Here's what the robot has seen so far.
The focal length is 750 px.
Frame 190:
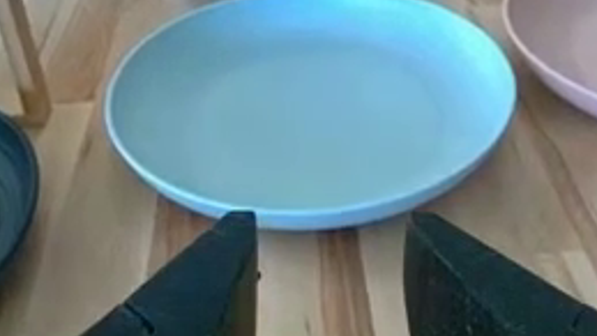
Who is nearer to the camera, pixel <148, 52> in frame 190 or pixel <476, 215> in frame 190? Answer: pixel <476, 215> in frame 190
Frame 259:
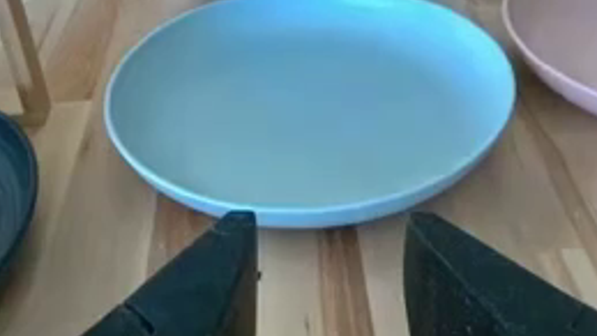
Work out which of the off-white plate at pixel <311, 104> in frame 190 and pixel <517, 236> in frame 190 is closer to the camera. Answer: pixel <517, 236> in frame 190
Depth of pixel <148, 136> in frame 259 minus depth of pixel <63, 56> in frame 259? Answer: -9.3 cm
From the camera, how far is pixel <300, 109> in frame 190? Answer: 38.4 cm
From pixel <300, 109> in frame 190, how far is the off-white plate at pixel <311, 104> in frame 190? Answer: 0.7 cm
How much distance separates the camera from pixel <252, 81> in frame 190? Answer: 40.8 cm
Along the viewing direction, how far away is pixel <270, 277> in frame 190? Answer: 30.3 cm
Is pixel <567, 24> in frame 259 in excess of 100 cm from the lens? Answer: no
